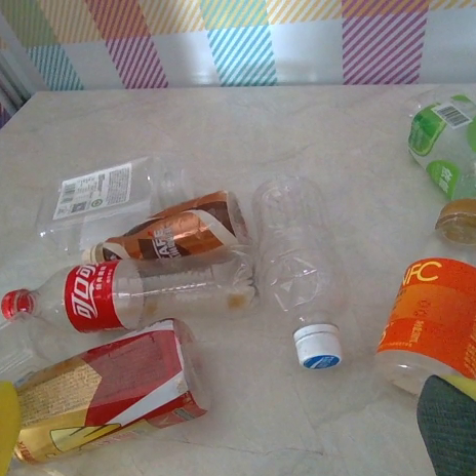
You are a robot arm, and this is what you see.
A laser rangefinder at the camera fires one pulse that strikes both the white label seen at column 105, row 189 and the blue-white cap seen at column 316, row 341. Does the reflection off the white label seen at column 105, row 189 come back earlier?
Options: no | yes
no
If you ran np.fliplr on the photo, which side would the blue-white cap seen at column 316, row 341 appear on, right or left?
Options: left | right
left
If a sheet were pulled sideways across the picture so it covered the white label seen at column 105, row 189 before the white-capped bottle seen at column 301, row 267, which side would it come from, left or right?
Options: right | left
left
If y coordinates were measured upward from the bottom edge of the photo, which of the orange-capped bottle seen at column 435, row 333 or the white label seen at column 105, row 189 would have the smaller y?
Options: the white label | the orange-capped bottle
the orange-capped bottle
Suppose a lens blur is added that grows stronger with distance from the camera. Which of the blue-white cap seen at column 316, row 341 or the white label seen at column 105, row 189 would be less blurred?
Options: the blue-white cap | the white label
the blue-white cap
Which sits closer to the frame's right border: the white label seen at column 105, row 189 or the orange-capped bottle seen at column 435, row 333?
Options: the orange-capped bottle | the white label
the orange-capped bottle
